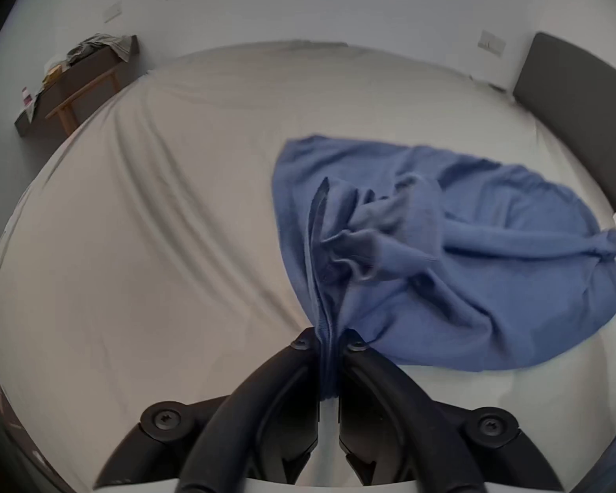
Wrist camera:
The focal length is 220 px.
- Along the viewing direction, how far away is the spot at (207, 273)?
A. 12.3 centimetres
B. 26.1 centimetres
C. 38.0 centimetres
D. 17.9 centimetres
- D
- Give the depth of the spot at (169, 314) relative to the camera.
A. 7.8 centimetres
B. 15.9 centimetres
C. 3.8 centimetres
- B
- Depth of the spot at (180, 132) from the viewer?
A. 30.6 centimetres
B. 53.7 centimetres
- A
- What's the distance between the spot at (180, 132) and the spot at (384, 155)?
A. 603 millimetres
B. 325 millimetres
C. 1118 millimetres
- B
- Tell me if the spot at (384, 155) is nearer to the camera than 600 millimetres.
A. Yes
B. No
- A
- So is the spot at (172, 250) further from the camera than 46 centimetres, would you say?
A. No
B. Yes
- A
